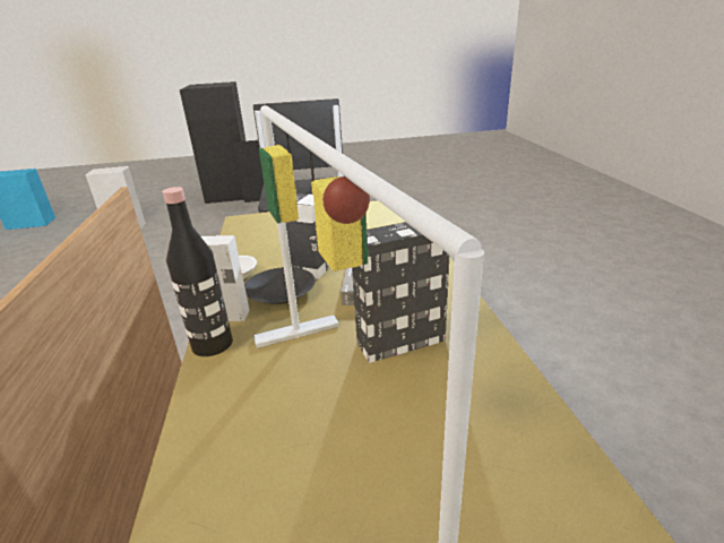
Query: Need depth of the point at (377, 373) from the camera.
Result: approximately 74.0 cm
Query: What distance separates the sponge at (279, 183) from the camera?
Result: approximately 56.6 cm
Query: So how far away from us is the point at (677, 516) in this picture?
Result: approximately 112.7 cm
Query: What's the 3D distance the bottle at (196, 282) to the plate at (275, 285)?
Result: approximately 29.2 cm
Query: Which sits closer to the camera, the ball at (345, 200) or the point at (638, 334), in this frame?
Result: the ball at (345, 200)
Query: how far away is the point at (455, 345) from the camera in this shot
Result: approximately 23.0 cm
